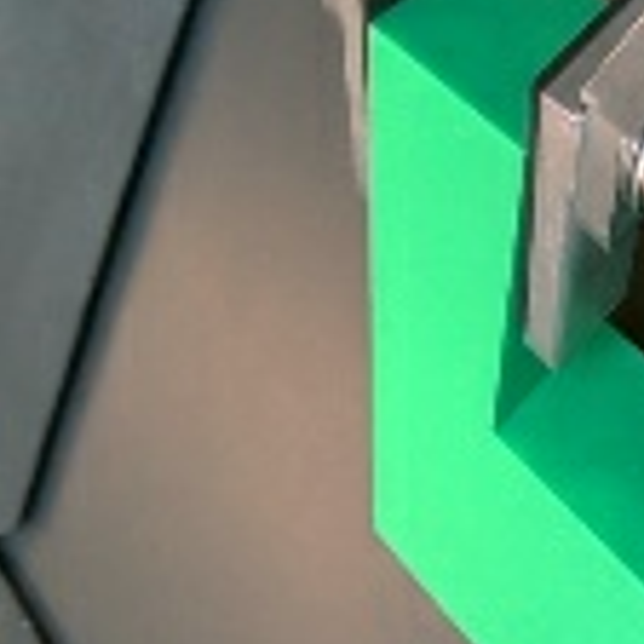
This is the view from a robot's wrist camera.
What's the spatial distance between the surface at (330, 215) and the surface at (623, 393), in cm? 13.5 centimeters
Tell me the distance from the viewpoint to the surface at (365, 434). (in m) 0.262 meters
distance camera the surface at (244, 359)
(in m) 0.293 meters
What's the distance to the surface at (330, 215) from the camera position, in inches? 10.7 inches
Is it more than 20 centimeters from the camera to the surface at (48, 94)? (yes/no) yes
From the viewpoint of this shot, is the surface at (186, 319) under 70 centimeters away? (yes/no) yes
